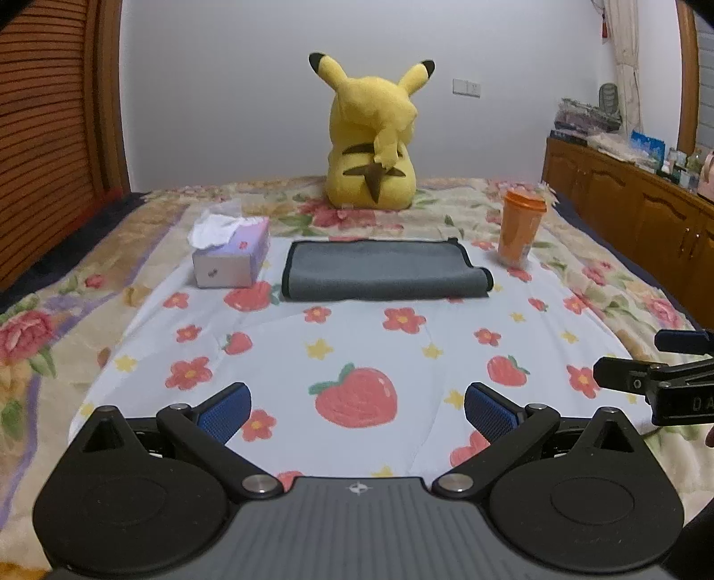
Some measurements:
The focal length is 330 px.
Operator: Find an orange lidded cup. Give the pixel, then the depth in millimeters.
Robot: 520,229, 517 mm
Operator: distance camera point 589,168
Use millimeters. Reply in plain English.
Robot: Roughly 1342 mm from the viewpoint.
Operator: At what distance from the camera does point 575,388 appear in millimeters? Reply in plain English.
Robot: Maybe 313 mm.
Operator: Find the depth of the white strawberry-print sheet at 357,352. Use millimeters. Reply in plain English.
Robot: Around 360 mm.
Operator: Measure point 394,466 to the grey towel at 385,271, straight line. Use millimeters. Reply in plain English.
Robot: Estimated: 299 mm.
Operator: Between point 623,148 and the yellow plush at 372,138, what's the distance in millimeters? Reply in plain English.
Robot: ~1399 mm
